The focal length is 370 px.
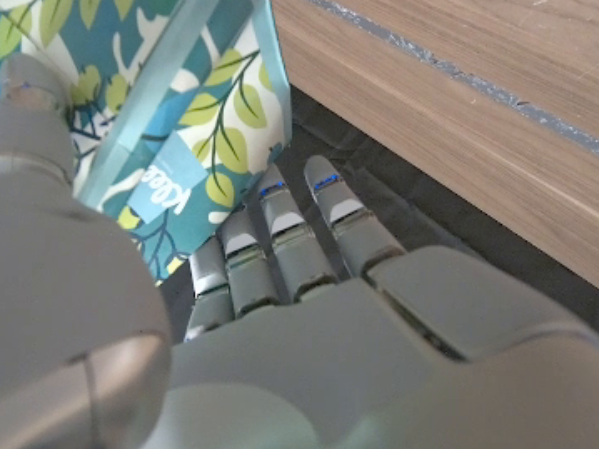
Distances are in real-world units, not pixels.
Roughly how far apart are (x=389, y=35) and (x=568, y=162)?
195 mm

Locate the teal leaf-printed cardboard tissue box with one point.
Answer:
[84, 67]

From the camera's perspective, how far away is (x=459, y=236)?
59.3 centimetres

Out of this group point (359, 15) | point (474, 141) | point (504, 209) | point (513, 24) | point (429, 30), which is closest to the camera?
point (513, 24)

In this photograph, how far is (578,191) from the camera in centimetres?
39.5

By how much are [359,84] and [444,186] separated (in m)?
0.199

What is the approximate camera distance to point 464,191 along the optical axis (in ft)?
1.870

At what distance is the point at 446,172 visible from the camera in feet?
1.845

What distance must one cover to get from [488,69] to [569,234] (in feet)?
0.786

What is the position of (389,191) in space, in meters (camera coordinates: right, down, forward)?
(0.140, -0.050, 0.628)

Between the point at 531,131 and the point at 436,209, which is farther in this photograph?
the point at 436,209

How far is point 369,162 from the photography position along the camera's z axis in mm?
644

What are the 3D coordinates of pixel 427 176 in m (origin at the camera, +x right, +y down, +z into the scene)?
(0.196, -0.070, 0.620)

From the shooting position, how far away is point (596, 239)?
44.5 cm

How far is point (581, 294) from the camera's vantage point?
550 mm

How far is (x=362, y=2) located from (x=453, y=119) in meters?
0.155

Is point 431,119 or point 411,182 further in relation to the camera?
point 411,182

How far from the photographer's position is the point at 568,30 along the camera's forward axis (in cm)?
26.4
